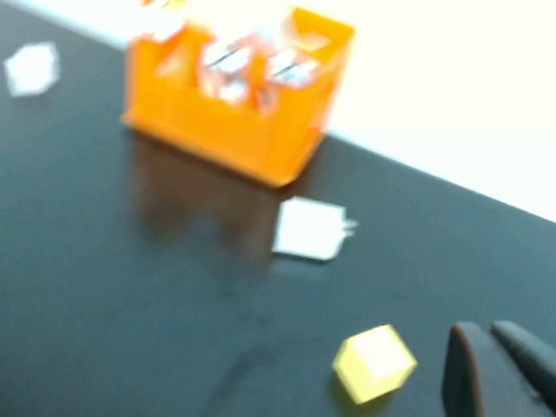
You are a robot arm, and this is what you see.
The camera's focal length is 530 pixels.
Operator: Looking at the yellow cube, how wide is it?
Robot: 54 mm or so.
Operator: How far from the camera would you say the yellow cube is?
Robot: 376 mm.
